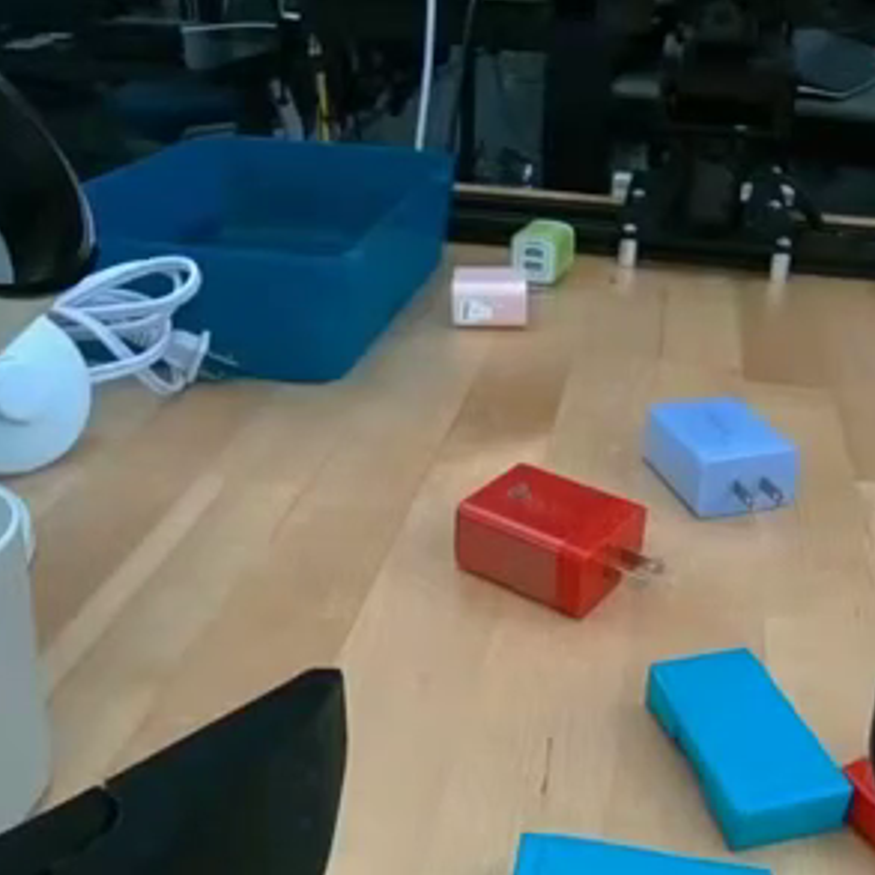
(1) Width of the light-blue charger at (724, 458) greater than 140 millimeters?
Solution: no
